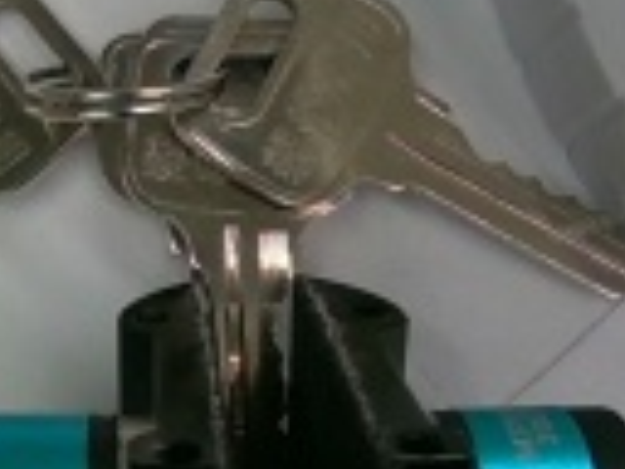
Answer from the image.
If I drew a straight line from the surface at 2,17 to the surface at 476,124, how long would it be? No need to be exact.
Approx. 0.05 meters
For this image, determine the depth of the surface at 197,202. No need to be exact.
Approx. 0.11 meters
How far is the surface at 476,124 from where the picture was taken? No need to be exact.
Approx. 0.12 meters
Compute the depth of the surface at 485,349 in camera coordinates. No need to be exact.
Approx. 0.12 meters
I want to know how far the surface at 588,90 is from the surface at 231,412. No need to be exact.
Approx. 0.05 meters
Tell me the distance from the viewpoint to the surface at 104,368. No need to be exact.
Approx. 0.11 meters
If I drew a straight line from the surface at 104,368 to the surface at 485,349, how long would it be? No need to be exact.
Approx. 0.04 meters
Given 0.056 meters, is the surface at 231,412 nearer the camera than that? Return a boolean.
False
